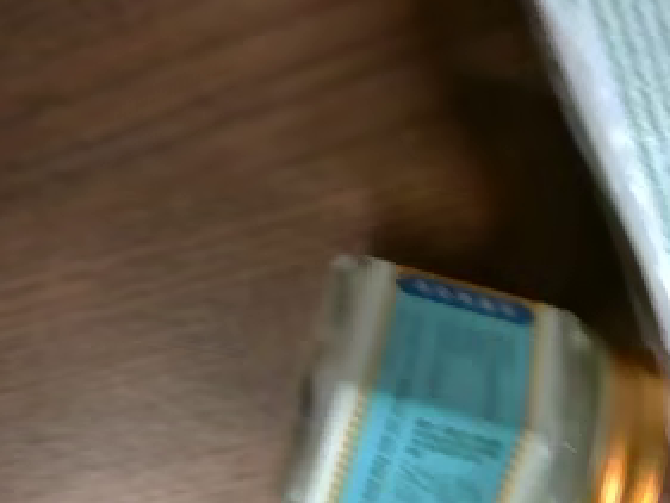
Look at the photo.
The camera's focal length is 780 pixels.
<question>How far does the spot at column 287, row 32 lie from the point of view of this shot?</question>
<answer>12.9 centimetres.</answer>
<question>Less than 6 centimetres from the camera: is that where the spot at column 199, row 187 is?</question>
<answer>Nope.</answer>
<question>If I'm looking through this camera, how far away is the spot at column 451, row 34?</question>
<answer>12.6 centimetres.</answer>
<question>Find the depth of the spot at column 554, row 392.</question>
<answer>10.4 centimetres.</answer>
<question>How far would I have to move to get from the spot at column 287, row 32 to the spot at column 199, row 187 in a straight line?</question>
<answer>3.0 centimetres.</answer>
<question>what is distance between the spot at column 554, row 392 and the spot at column 87, row 156</question>
<answer>8.8 centimetres.</answer>
